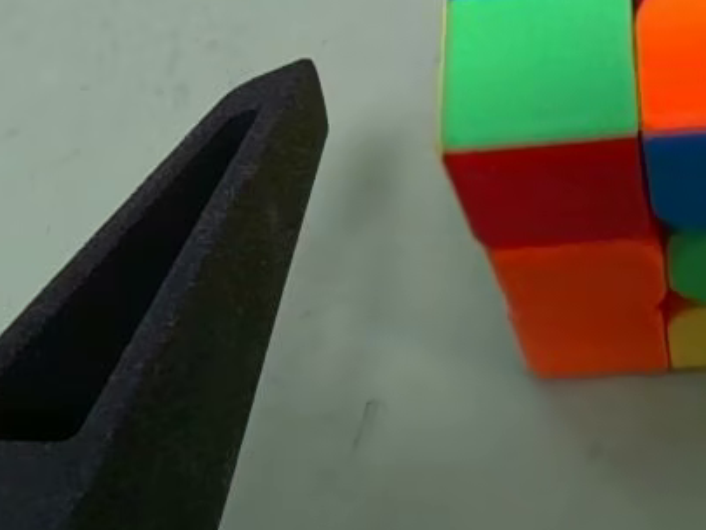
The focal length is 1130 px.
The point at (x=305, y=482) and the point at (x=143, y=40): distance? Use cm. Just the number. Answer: 8.3
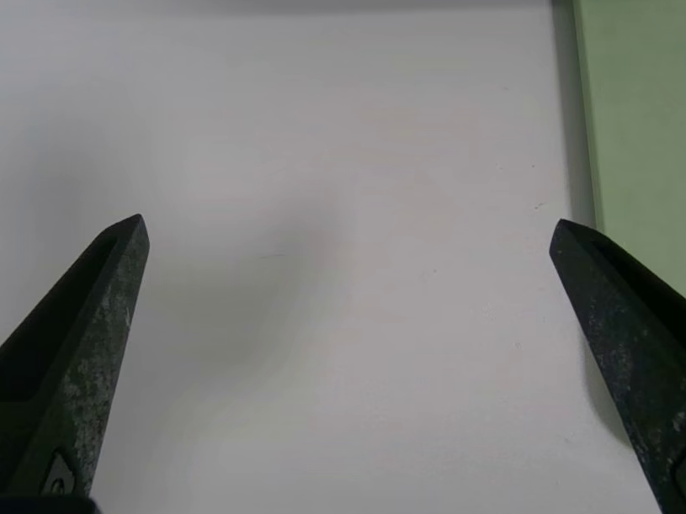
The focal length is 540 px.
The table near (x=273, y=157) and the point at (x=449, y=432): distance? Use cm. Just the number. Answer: 15.0
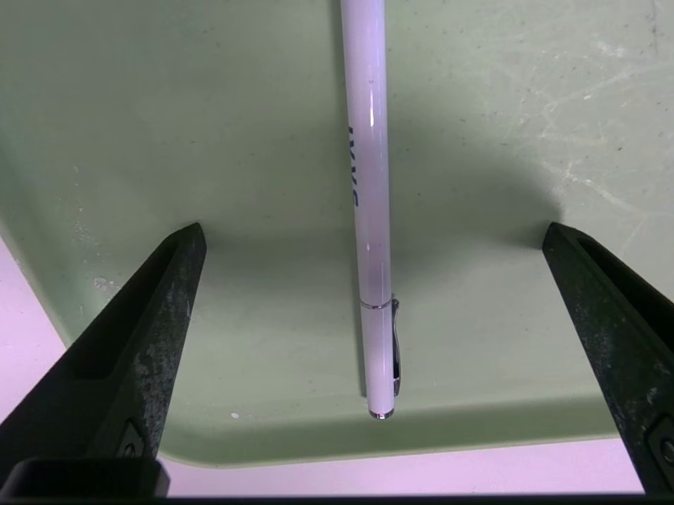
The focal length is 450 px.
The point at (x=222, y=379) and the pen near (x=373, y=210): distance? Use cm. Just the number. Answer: 8.0
